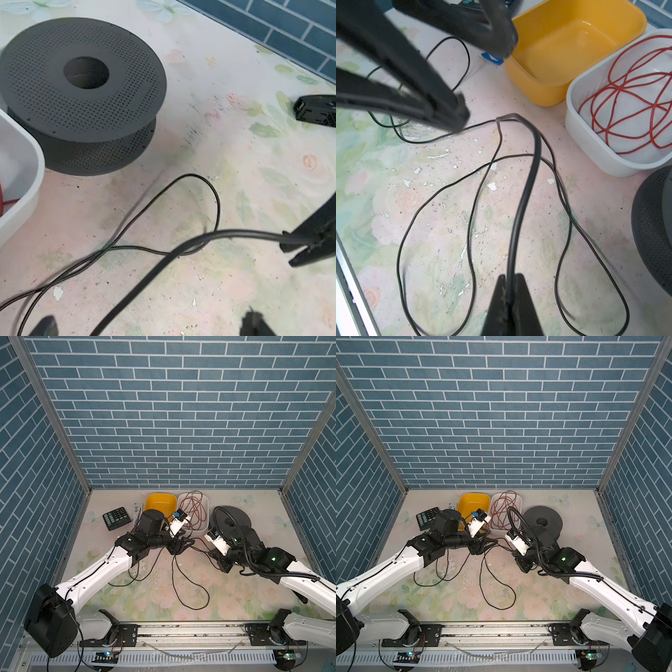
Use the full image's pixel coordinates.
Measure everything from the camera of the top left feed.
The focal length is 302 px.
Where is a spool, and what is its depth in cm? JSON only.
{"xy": [45, 91], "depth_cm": 34.1}
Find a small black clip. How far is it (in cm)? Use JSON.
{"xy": [328, 109], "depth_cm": 48.1}
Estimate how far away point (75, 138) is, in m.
0.314
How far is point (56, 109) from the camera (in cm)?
33.0
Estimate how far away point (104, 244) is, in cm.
32.9
